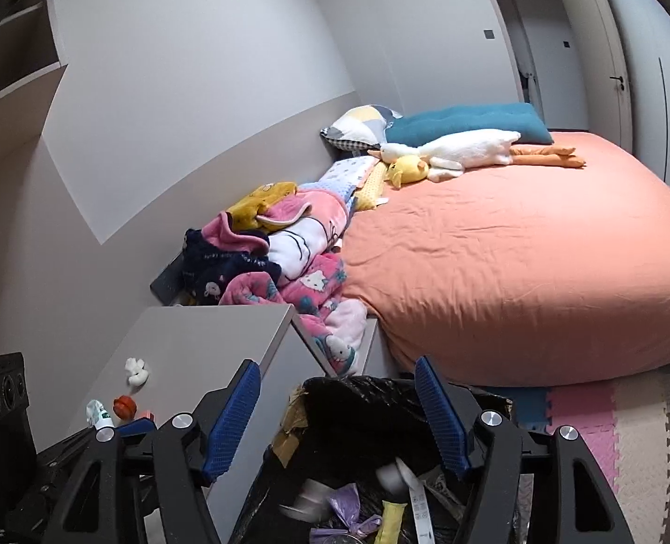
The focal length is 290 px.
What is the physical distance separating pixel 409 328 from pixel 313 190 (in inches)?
24.21

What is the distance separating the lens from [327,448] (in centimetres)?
43.9

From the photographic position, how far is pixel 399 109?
2350 mm

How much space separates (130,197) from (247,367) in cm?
77.0

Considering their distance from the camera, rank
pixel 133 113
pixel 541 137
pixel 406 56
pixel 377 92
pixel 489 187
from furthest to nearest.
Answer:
pixel 377 92
pixel 406 56
pixel 541 137
pixel 489 187
pixel 133 113

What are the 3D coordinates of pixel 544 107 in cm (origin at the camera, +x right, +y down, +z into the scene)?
(263.6, -217.1, 246.5)

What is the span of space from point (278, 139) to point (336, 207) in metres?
0.535

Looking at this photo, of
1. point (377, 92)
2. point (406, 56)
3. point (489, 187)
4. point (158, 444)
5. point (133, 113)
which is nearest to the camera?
point (158, 444)

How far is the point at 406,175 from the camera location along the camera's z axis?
1288mm

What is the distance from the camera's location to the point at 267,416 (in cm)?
36.0

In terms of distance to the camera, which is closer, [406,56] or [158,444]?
[158,444]

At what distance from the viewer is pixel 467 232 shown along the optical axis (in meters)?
0.885

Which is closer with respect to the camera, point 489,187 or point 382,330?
point 382,330

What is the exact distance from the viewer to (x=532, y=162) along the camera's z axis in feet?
3.583

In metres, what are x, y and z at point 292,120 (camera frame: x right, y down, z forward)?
(-0.227, -0.812, 1.367)

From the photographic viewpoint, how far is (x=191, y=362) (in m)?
0.412

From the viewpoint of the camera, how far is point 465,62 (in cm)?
185.7

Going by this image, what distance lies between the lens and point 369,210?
1228 millimetres

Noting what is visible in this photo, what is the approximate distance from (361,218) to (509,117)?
1156mm

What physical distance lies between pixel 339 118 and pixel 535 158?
126.5 centimetres

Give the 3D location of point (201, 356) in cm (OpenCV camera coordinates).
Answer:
(-21.8, 13.4, 41.6)

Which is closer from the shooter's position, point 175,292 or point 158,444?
point 158,444

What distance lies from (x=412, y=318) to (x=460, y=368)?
0.762 feet
